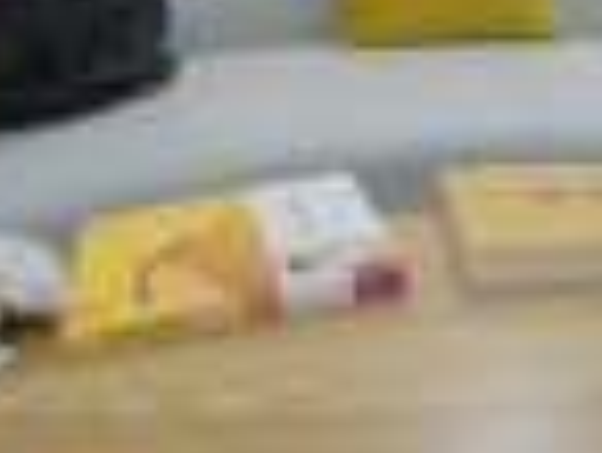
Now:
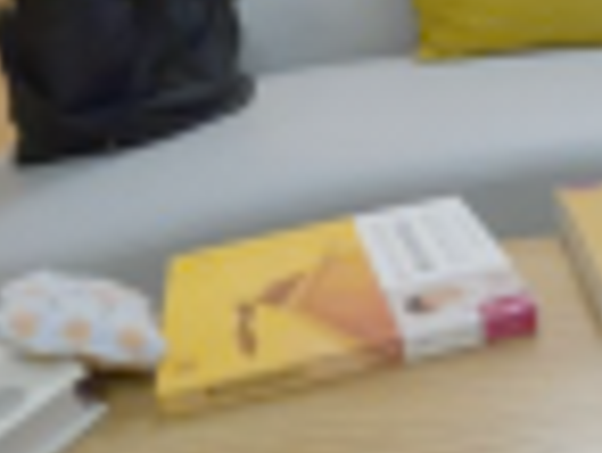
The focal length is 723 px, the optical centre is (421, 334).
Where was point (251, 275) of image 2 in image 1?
[153, 237]
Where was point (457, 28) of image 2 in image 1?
[377, 18]
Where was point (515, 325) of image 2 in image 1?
[384, 285]
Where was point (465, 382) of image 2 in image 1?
[335, 334]
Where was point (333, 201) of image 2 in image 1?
[243, 178]
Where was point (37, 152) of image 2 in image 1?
out of view
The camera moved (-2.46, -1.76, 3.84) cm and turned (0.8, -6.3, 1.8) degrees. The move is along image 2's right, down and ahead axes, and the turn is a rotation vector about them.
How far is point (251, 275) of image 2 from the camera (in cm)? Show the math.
In image 1: (153, 237)
Lens distortion: too large to triangulate
Depth: about 43.4 cm
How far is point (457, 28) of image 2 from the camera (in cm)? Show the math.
In image 1: (377, 18)
Lens distortion: too large to triangulate
Depth: about 113.4 cm
